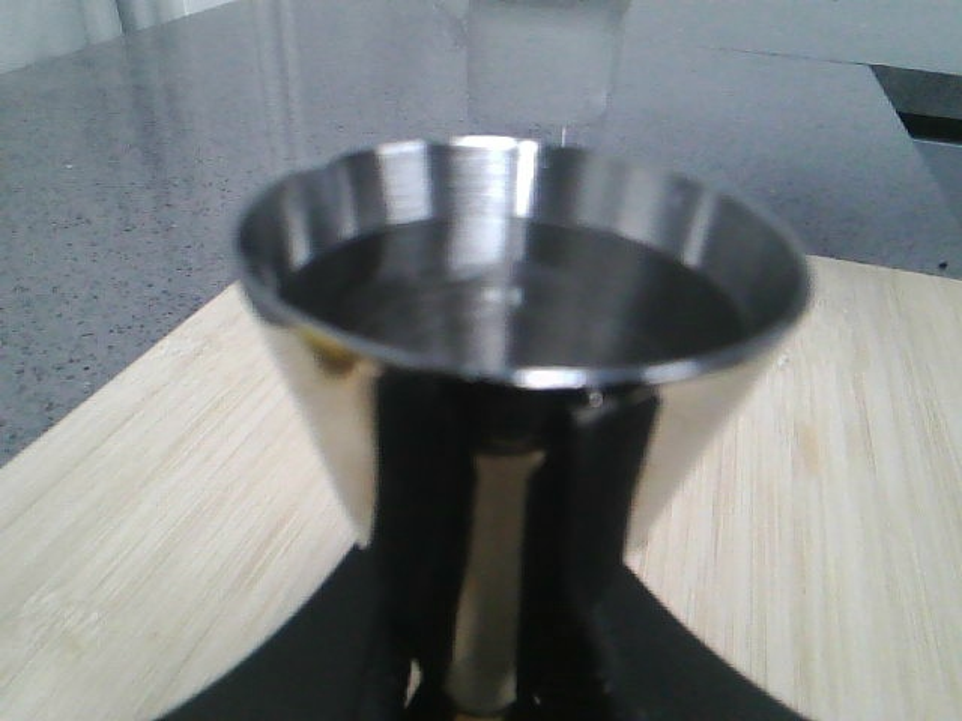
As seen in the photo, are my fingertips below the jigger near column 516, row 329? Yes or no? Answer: yes
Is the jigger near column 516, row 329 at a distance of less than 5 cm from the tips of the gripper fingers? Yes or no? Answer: yes
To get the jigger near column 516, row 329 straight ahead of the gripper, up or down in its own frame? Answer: up
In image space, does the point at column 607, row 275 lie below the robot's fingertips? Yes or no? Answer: no
